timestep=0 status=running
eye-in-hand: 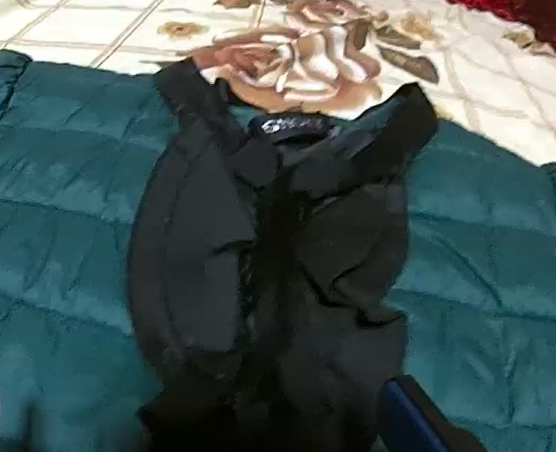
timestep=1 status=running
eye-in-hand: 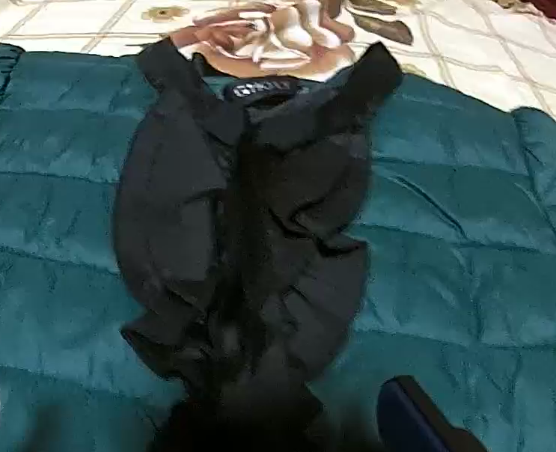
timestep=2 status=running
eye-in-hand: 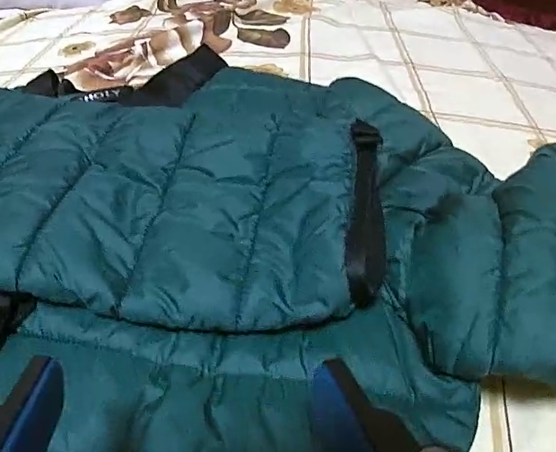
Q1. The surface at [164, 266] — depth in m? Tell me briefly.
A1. Approximately 0.187 m.

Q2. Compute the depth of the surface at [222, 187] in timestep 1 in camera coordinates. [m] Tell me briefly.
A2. Somewhere near 0.210 m.

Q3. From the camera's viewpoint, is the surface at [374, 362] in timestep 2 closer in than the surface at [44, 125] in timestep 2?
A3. yes

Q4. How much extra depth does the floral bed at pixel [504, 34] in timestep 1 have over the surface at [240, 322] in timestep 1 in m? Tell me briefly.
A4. The floral bed at pixel [504, 34] in timestep 1 is farther by 0.302 m.

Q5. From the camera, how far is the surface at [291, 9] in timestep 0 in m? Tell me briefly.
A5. 0.453 m or so.

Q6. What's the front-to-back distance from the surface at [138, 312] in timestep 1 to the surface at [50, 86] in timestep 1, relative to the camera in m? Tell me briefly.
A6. Just about 0.082 m.

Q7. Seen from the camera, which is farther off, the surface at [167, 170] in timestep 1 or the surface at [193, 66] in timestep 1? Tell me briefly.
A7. The surface at [193, 66] in timestep 1, it's more distant.

